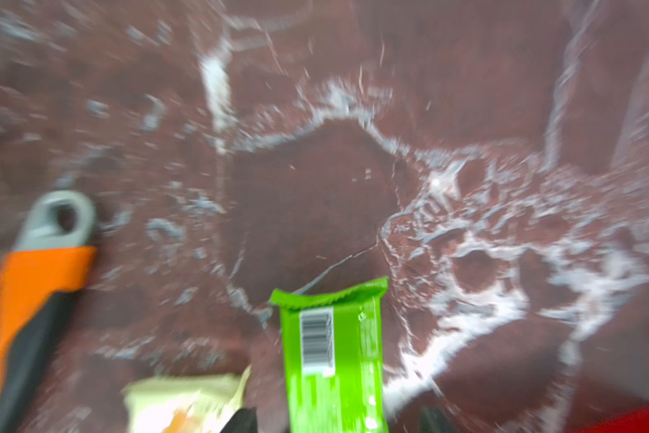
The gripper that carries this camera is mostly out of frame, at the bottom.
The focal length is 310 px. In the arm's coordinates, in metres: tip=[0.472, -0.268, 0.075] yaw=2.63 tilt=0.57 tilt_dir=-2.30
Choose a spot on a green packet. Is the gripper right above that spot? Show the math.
Green packet: pixel (334, 353)
Going straight down, the gripper lands at: (324, 378)
Offset right in the picture ≈ 0.005 m
Offset up in the picture ≈ 0.010 m
Picture right, in the arm's axes = (cos(yaw), sin(yaw)) = (cos(2.63), sin(2.63)) = (-0.872, 0.490)
Picture up, in the arm's axes = (-sin(yaw), cos(yaw)) = (-0.490, -0.872)
Move = offset right × picture right + offset up × picture up = 0.005 × (-0.872, 0.490) + 0.010 × (-0.490, -0.872) = (-0.009, -0.006) m
Target = tip + move = (0.472, -0.268) + (-0.009, -0.006) = (0.463, -0.274) m
Distance to move = √((-0.009)² + (-0.006)²) = 0.011 m
Lined up (within 0.02 m)? 0.011 < 0.02, so yes
